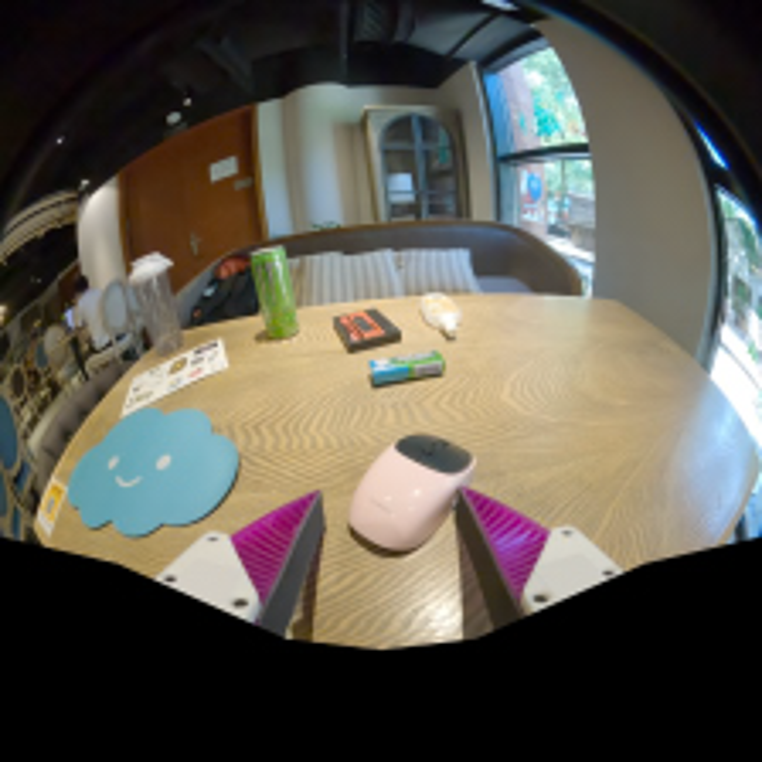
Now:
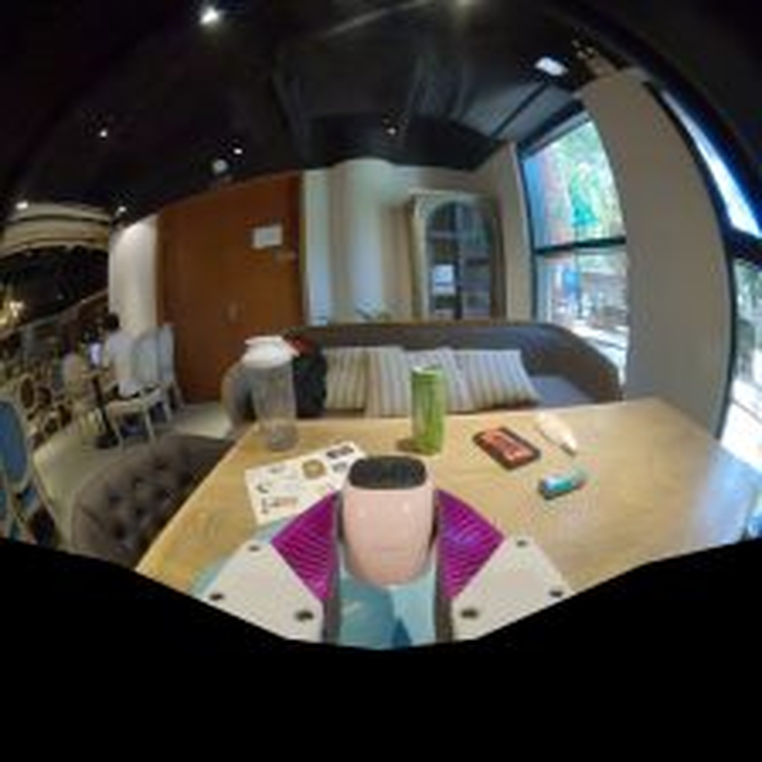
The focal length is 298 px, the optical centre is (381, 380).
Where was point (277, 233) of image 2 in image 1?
[232, 163]
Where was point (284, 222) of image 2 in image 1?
[238, 153]
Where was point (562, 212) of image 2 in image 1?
[526, 122]
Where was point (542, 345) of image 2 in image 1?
[494, 245]
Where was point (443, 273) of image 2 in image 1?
[401, 182]
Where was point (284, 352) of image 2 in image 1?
[158, 265]
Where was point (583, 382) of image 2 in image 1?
[539, 284]
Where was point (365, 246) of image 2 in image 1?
[320, 163]
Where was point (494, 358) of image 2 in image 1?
[438, 258]
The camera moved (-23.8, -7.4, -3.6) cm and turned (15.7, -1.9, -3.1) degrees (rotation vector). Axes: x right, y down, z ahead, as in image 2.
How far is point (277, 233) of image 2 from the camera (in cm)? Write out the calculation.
Same point in image 1: (232, 163)
Lens distortion: too large to triangulate
Estimated depth ≈ 272.5 cm
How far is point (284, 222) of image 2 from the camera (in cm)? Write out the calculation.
Same point in image 1: (238, 153)
Lens distortion: too large to triangulate
Estimated depth ≈ 270.3 cm
